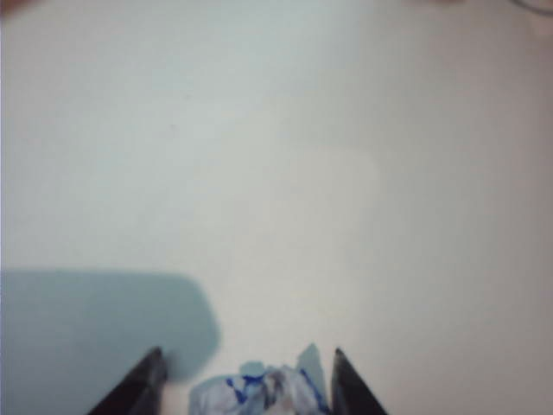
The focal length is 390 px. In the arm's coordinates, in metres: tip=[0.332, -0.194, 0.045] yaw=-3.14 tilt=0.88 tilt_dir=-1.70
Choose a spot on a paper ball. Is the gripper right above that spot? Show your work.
Paper ball: at (259, 393)
Going straight down, the gripper lands at: (241, 364)
Error right in the picture ≈ 0.006 m
Error up in the picture ≈ -0.007 m
Picture right, in the arm's axes = (cos(yaw), sin(yaw)) = (cos(-3.14), sin(-3.14)) = (-1.000, -0.002)
Picture up, in the arm's axes = (-sin(yaw), cos(yaw)) = (0.002, -1.000)
Move = error right * picture right + error up * picture up = 0.006 * (-1.000, -0.002) + (-0.007) * (0.002, -1.000) = (-0.006, 0.007) m
Target = tip + move = (0.332, -0.194) + (-0.006, 0.007) = (0.326, -0.187) m
Length of the move = sqrt((-0.006)^2 + 0.007^2) = 0.009 m
Lined up (within 0.02 m)? 0.009 < 0.02, so yes
